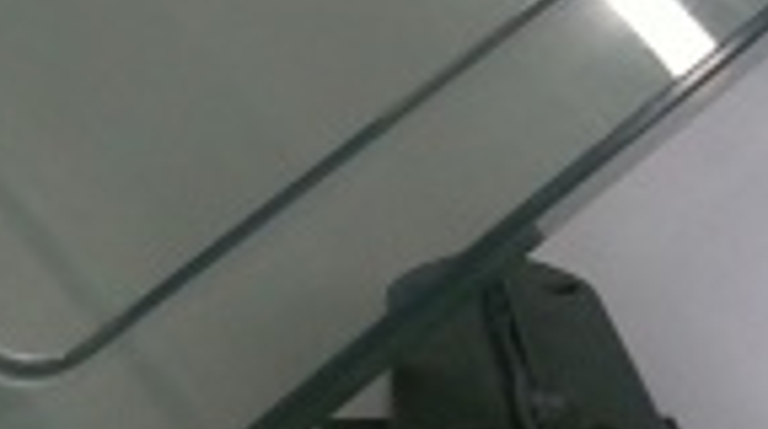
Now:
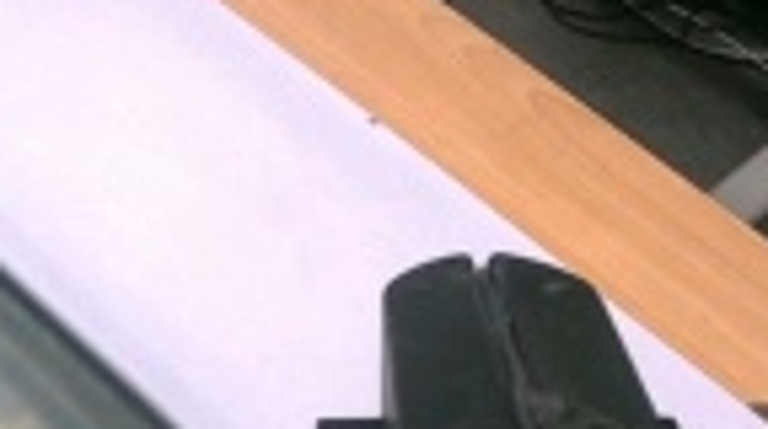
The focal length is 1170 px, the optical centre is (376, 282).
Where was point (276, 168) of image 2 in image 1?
out of view
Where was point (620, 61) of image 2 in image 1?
out of view
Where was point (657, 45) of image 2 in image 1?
out of view
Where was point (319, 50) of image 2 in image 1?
out of view
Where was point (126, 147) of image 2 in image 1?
out of view
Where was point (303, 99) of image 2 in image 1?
out of view
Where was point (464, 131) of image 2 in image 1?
out of view
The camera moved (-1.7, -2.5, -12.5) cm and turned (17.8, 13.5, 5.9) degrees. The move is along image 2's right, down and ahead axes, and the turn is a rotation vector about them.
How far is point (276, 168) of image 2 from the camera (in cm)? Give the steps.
Same point in image 1: out of view, so can't triangulate
Depth by eye ≈ 30.7 cm
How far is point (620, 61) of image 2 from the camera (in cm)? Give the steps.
Same point in image 1: out of view, so can't triangulate
Depth by eye ≈ 170.6 cm
